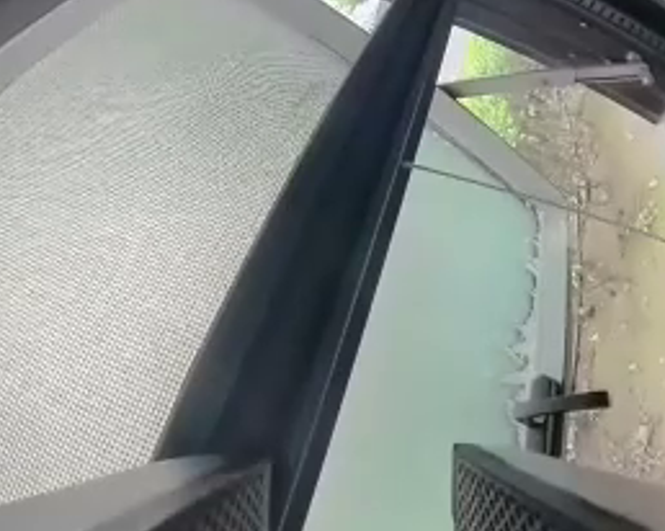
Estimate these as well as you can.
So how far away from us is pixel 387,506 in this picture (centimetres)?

Close to 33.8 cm.

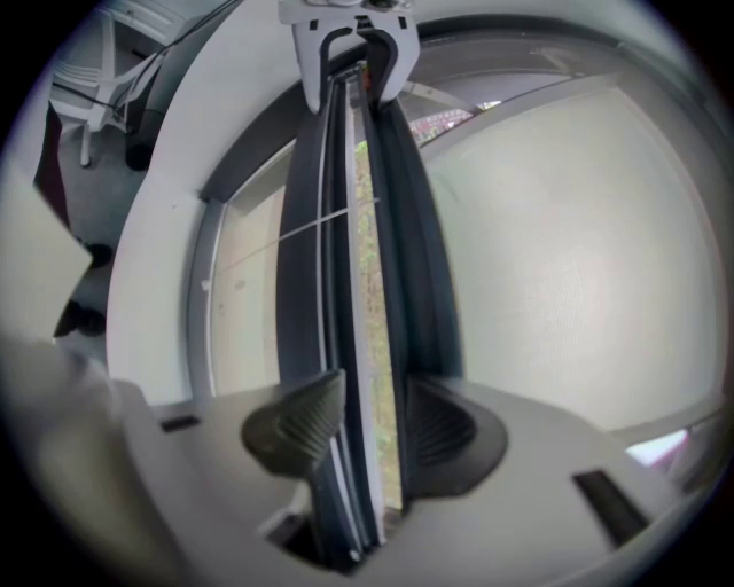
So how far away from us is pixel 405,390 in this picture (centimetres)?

Close to 10.4 cm.

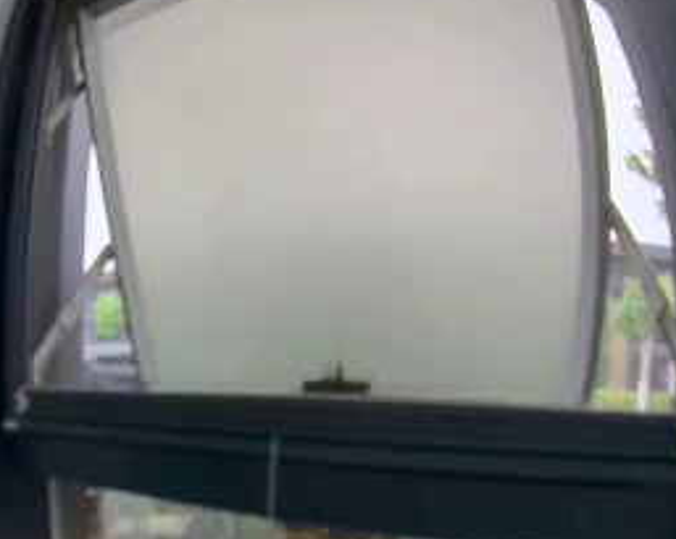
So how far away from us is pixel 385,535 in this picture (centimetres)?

Close to 32.1 cm.

